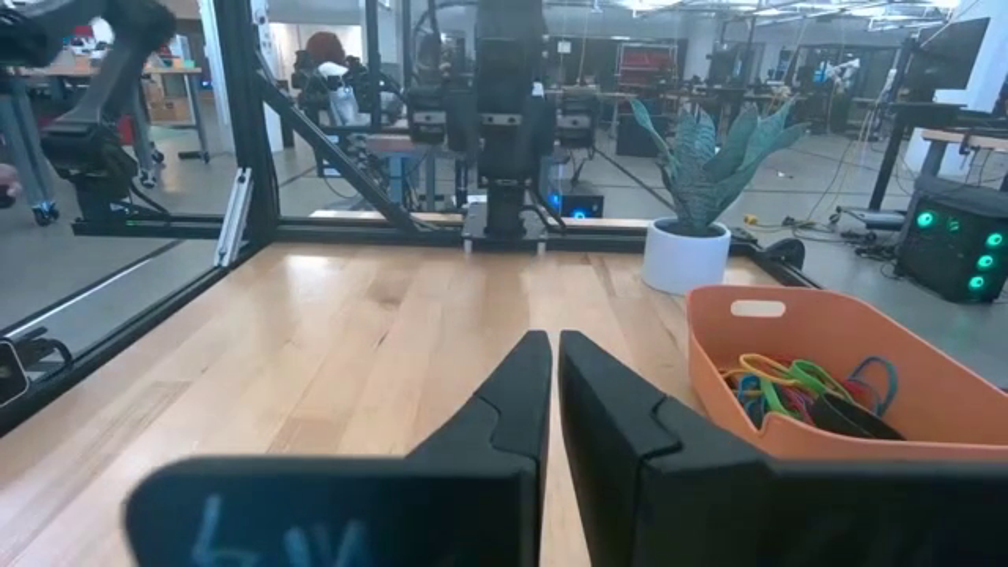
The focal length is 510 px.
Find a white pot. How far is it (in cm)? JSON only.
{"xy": [684, 259], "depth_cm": 60.2}
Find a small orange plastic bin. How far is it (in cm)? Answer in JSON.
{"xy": [947, 411], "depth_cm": 32.3}
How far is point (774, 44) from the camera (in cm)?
345.4
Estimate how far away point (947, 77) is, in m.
3.124
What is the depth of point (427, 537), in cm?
3.6
